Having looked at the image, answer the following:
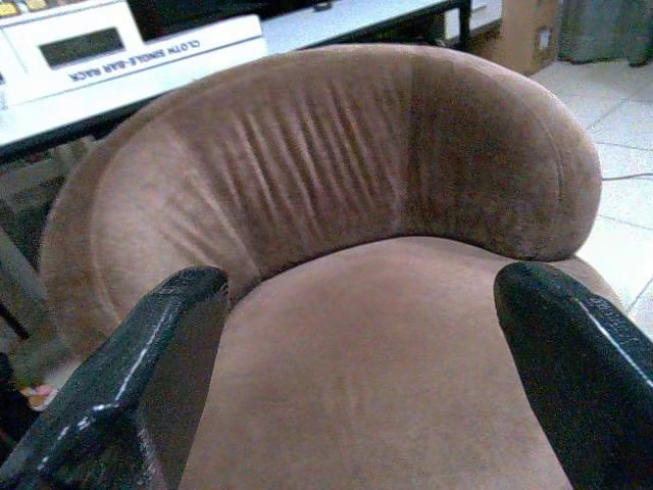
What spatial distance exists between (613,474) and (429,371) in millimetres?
508

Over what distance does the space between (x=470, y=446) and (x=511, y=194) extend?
406 mm

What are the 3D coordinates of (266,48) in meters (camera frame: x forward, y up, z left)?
(0.989, 0.474, 0.148)

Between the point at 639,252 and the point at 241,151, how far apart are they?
1.16 m

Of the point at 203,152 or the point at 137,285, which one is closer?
the point at 137,285

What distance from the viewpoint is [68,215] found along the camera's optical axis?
582 millimetres

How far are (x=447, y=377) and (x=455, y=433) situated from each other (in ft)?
0.23

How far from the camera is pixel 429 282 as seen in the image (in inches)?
27.21

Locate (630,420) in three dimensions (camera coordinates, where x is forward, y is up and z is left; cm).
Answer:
(6.0, -2.5, -4.4)

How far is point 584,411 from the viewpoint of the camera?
0.228 feet

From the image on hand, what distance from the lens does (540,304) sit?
0.272ft

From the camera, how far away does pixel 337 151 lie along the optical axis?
30.40 inches

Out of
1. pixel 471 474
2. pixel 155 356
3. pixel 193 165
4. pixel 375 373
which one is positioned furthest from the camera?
pixel 193 165

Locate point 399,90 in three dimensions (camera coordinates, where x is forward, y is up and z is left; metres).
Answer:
(0.757, 0.285, -0.130)

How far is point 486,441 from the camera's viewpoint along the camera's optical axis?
47.9 cm

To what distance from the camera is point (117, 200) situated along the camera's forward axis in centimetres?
60.6

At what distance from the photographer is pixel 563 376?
75 mm

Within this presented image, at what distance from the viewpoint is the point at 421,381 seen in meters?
0.54

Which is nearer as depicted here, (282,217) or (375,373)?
(375,373)

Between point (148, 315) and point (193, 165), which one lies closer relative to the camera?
point (148, 315)

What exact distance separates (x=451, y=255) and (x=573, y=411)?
70.7 centimetres

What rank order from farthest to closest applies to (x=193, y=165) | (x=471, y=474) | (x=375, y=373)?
(x=193, y=165)
(x=375, y=373)
(x=471, y=474)

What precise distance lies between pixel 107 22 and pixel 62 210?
91.5 centimetres
